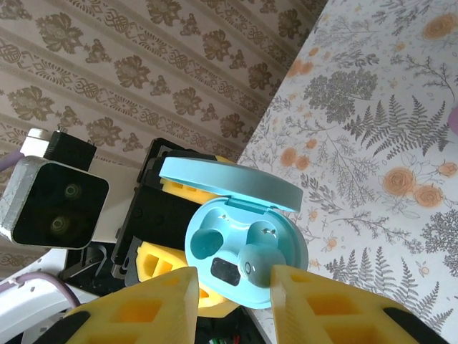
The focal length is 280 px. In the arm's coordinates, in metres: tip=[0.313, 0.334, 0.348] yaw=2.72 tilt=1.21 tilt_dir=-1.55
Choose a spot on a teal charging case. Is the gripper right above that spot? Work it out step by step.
Teal charging case: at (247, 247)
Going straight down, the gripper lands at: (262, 283)
Offset right in the picture: about -0.005 m
Offset up in the picture: about 0.014 m
Picture right, in the arm's axes = (cos(yaw), sin(yaw)) = (cos(2.72), sin(2.72)) = (-0.912, 0.409)
Picture up, in the arm's axes = (-sin(yaw), cos(yaw)) = (-0.409, -0.912)
Move = offset right * picture right + offset up * picture up = -0.005 * (-0.912, 0.409) + 0.014 * (-0.409, -0.912) = (-0.001, -0.015) m
Goal = tip + move = (0.313, 0.334) + (-0.001, -0.015) = (0.312, 0.319) m
Distance to move = sqrt((-0.001)^2 + (-0.015)^2) = 0.015 m
Lined up (within 0.02 m)? 0.015 < 0.02, so yes
